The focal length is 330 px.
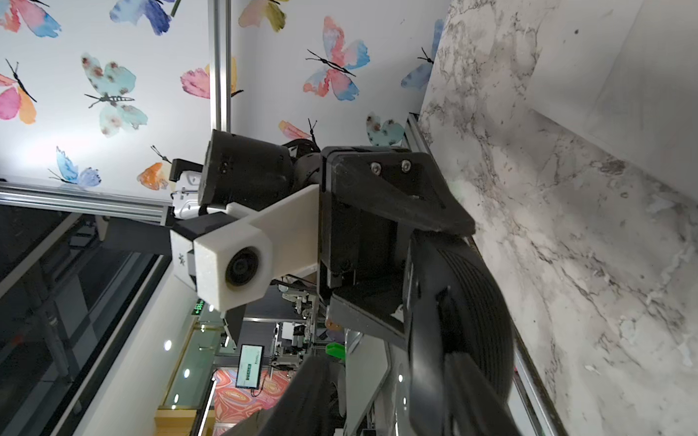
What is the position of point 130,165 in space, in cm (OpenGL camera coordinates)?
(-45.6, 10.7, -73.8)

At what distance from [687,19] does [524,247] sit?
0.599 feet

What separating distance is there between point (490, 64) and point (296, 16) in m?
0.395

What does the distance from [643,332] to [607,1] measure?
0.661 ft

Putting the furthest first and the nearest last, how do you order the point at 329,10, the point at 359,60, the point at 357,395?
the point at 357,395, the point at 359,60, the point at 329,10

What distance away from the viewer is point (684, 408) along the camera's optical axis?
0.156m

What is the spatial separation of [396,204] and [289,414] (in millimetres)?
102

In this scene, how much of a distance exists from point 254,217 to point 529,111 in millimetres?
264

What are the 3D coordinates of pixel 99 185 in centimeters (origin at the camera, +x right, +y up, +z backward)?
(-52.9, 6.9, -75.7)

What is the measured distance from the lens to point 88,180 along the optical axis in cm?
75.1

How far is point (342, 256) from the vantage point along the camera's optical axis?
207mm

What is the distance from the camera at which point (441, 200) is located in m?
0.163

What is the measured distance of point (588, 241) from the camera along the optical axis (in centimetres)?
21.8

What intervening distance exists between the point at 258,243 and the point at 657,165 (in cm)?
21.7

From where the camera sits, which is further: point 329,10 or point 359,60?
point 359,60

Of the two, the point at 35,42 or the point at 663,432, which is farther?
the point at 35,42

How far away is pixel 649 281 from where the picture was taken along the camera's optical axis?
175mm

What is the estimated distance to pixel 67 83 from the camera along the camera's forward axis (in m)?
0.655

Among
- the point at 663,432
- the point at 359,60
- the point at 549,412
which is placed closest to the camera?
the point at 663,432

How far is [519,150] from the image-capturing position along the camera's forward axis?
30.2cm

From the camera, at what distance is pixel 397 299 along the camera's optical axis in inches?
8.49

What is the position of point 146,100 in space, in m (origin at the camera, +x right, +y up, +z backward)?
(-0.394, 0.219, -0.674)

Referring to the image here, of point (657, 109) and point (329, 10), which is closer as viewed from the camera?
point (657, 109)
